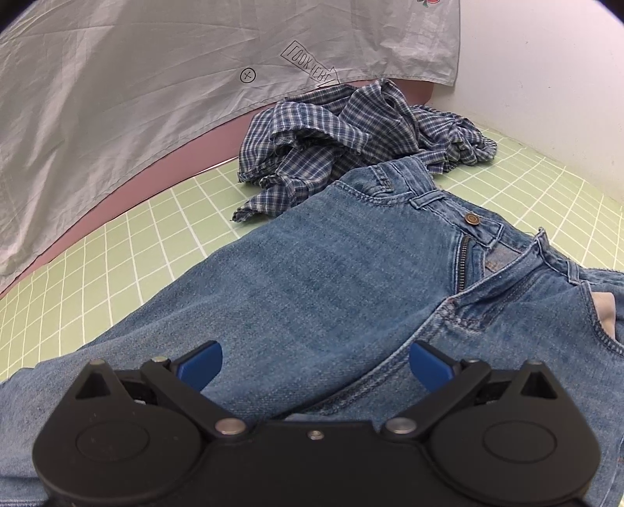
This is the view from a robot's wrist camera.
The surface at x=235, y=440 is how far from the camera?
Its depth is about 5.1 centimeters.
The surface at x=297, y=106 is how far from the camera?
Its depth is about 27.5 centimeters.
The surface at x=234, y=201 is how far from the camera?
Its depth is about 33.4 centimeters.
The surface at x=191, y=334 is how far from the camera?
Its depth is about 18.8 centimeters.
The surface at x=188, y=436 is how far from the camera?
Its depth is about 4.9 centimeters.
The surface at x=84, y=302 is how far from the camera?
Its depth is about 23.9 centimeters.
